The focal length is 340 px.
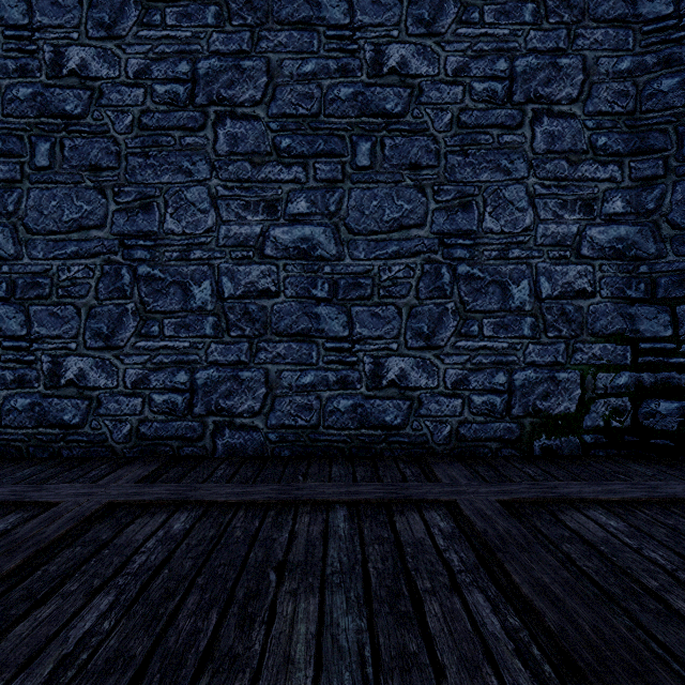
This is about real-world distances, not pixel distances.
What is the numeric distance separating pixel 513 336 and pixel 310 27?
13.4 ft

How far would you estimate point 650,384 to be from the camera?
3.79 meters

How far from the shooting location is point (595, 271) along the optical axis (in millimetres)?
3822

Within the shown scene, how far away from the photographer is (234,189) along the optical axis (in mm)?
3777

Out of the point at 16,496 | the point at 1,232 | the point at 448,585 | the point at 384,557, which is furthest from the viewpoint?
the point at 1,232

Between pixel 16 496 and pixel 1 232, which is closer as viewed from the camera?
pixel 16 496

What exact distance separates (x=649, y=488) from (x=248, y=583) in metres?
3.25

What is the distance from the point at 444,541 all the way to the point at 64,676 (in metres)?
1.91

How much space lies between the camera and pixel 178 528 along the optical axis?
7.61ft

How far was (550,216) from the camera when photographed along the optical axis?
382cm

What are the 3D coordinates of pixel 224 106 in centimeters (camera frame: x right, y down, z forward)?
(-130, -260, 378)

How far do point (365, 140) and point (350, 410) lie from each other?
2992 mm

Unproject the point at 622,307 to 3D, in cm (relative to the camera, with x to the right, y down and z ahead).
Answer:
(313, -39, 383)

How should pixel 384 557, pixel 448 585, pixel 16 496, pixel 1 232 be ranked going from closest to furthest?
1. pixel 448 585
2. pixel 384 557
3. pixel 16 496
4. pixel 1 232

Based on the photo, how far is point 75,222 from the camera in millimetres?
3758

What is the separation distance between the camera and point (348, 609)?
1612 millimetres

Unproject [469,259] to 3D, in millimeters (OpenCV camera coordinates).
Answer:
(1410, -922, 3807)

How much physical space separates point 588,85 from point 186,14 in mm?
4516

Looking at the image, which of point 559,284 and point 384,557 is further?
point 559,284

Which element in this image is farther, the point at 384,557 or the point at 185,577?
the point at 384,557

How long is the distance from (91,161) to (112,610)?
424 centimetres

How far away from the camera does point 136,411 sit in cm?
377

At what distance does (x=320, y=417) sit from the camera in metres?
3.79
